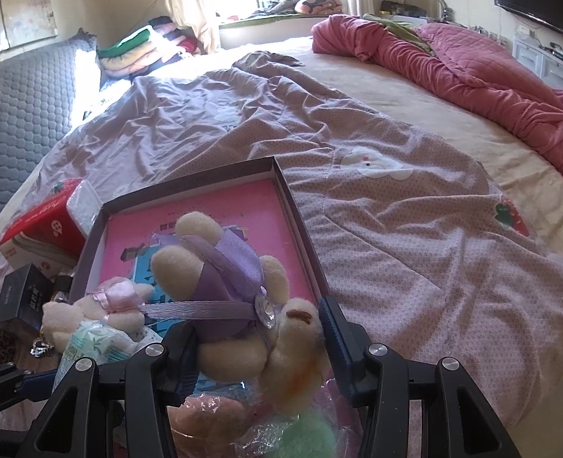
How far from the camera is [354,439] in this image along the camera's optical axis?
0.317ft

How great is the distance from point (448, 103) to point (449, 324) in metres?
0.576

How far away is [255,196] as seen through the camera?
27.3 centimetres

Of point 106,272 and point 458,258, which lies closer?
point 458,258

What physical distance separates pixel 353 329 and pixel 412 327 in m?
0.099

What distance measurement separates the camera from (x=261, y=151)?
0.332 m

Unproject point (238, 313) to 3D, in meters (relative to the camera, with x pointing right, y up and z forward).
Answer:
(-0.015, -0.030, 0.086)

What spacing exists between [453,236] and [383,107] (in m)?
0.355

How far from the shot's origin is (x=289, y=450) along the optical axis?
89 mm

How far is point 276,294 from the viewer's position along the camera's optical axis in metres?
0.111

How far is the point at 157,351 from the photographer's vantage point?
0.071m

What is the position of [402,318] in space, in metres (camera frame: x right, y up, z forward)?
(0.090, -0.065, 0.163)

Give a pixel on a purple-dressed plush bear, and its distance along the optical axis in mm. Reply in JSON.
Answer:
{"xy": [233, 299], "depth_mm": 89}

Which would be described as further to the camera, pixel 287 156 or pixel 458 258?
pixel 287 156

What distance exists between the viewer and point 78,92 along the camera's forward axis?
36.01 inches

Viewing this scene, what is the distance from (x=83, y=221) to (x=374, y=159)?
36.4 centimetres

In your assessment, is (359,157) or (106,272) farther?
(359,157)

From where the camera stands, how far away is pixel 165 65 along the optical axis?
4.524 feet
